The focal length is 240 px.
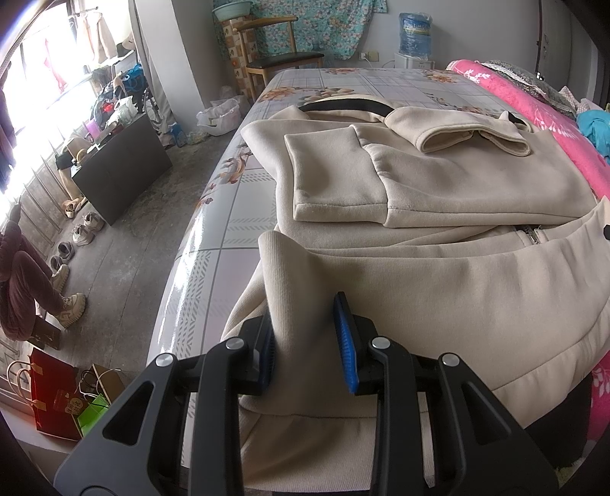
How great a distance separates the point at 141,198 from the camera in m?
1.10

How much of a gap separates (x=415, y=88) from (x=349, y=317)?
0.50 m

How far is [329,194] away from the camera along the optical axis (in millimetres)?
161

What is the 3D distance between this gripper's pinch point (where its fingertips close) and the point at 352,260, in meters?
0.04

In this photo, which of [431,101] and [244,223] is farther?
[431,101]

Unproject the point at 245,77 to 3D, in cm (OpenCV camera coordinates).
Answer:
(-45.9, -124.5, 139.1)

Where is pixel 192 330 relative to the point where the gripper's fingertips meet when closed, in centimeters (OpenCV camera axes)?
(-7.5, 2.2, 0.4)

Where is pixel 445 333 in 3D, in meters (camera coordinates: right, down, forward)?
(0.077, 0.050, 0.108)

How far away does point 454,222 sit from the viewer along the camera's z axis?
14.1cm

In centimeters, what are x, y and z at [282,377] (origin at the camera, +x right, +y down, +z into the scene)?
(-1.0, 5.8, 9.0)

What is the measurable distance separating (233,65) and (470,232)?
1.94 m

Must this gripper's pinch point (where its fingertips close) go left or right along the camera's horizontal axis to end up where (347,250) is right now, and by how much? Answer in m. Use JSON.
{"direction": "right", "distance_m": 0.025}

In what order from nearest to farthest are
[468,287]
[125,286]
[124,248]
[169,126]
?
[468,287]
[125,286]
[124,248]
[169,126]

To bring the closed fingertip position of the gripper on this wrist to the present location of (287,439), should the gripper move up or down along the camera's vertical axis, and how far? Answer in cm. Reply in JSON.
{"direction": "down", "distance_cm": 6.1}

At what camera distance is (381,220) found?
0.500 feet

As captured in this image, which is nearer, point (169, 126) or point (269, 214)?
point (269, 214)

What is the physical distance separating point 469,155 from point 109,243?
57.05 inches

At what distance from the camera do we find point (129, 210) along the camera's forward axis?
3.480ft

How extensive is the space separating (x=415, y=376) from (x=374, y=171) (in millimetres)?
146

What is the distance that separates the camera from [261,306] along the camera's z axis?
0.377 ft

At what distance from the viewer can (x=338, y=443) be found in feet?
0.28

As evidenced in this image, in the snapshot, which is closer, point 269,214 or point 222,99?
point 269,214

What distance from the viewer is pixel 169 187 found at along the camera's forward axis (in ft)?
3.62

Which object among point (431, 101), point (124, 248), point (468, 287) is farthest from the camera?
point (124, 248)

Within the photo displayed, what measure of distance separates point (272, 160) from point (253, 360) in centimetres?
16.3

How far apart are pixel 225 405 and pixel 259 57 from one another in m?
2.02

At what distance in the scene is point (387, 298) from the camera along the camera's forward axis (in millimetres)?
122
